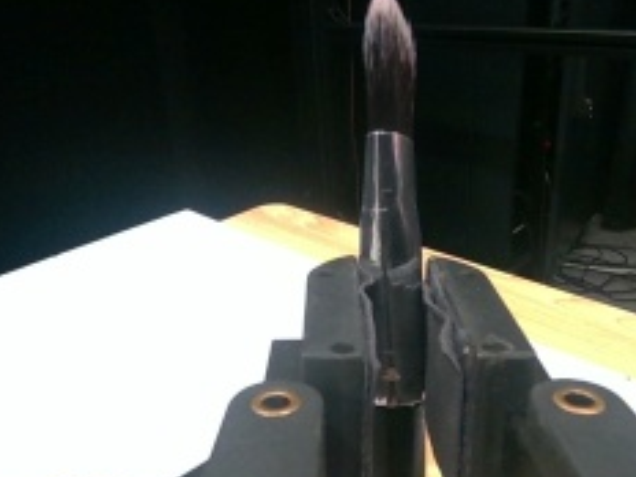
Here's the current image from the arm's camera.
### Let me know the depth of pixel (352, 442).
7 cm

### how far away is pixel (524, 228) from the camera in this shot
160 cm

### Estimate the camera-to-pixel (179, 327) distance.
37 cm

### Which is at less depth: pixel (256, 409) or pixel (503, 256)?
pixel (256, 409)

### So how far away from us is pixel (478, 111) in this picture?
147 cm

